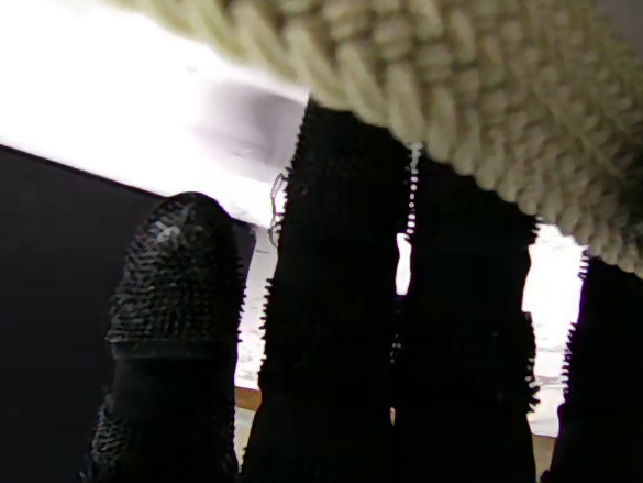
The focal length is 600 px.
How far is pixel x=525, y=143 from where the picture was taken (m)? About 0.078 m.
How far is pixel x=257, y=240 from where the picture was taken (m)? About 0.186 m.
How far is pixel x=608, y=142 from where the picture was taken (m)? About 0.083 m.
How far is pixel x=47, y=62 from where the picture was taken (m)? About 0.118 m.
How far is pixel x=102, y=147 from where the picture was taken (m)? About 0.146 m.
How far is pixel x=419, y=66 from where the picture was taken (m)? About 0.069 m.
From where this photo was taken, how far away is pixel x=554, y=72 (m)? About 0.076 m.
